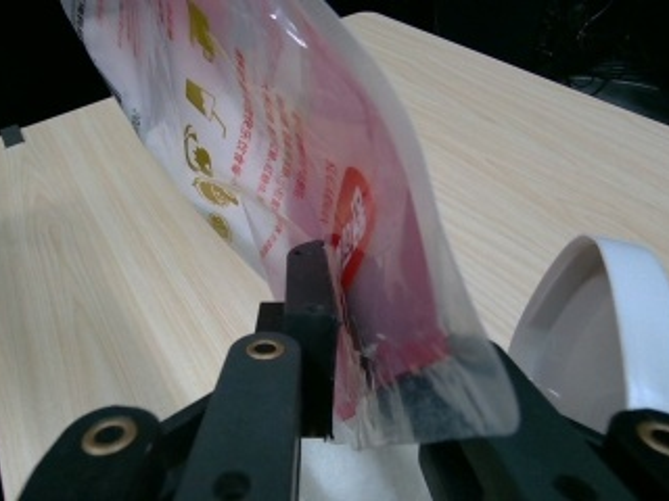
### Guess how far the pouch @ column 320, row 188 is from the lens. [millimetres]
116 millimetres

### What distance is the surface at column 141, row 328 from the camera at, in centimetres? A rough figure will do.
31 centimetres

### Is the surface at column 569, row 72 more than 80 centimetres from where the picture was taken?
yes

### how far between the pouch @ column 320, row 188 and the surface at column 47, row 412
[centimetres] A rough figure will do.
26 centimetres

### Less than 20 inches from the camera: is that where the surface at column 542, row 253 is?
yes

